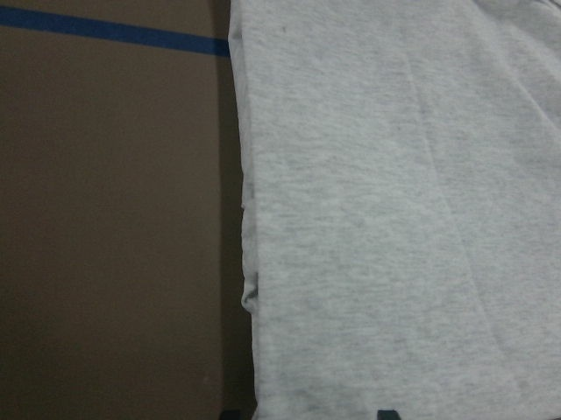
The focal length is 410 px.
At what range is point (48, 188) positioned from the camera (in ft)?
0.53

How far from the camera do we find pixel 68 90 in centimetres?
17.6

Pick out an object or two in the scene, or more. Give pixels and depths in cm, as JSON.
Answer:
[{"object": "T-shirt", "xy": [394, 218], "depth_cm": 18.9}]

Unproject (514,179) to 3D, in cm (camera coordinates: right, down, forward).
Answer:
(13.1, -1.8, 22.9)

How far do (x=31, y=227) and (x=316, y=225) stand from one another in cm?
11.3

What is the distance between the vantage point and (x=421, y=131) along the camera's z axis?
216 millimetres

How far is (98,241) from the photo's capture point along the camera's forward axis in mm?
162

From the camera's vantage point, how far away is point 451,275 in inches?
7.53

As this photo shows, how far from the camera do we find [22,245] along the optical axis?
0.506ft

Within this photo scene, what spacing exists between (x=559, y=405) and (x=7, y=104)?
0.919ft

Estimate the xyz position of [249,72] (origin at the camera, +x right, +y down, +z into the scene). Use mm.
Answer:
(-15, -65, 189)

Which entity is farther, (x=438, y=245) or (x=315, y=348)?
(x=438, y=245)

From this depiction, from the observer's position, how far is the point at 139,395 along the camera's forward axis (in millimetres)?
151

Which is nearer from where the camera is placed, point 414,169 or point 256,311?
point 256,311

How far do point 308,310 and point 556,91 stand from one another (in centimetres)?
23.2

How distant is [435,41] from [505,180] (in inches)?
3.62

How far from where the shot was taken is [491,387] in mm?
179

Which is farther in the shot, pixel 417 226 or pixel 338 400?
pixel 417 226
